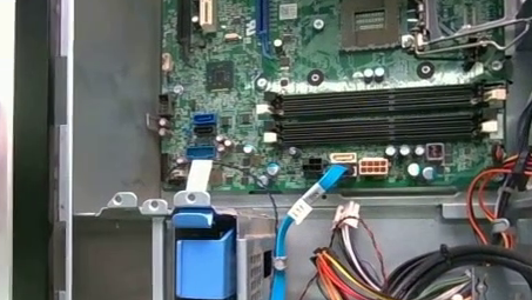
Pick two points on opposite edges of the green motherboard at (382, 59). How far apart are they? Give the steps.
True size ≈ 24.2 cm
Opposite edges: (162, 59), (506, 59)
Size in the image = 506 - 162 = 344 px
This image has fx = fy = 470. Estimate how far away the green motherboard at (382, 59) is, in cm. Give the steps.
Distance = focal length * true size / size in the image = 470 * 24.2 / 344 = 33.1 cm
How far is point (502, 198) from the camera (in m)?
0.289
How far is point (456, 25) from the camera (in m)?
0.311
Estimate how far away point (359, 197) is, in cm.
33.5
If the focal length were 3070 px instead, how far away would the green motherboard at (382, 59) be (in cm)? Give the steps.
Distance = focal length * true size / size in the image = 3070 * 24.2 / 344 = 216.0 cm
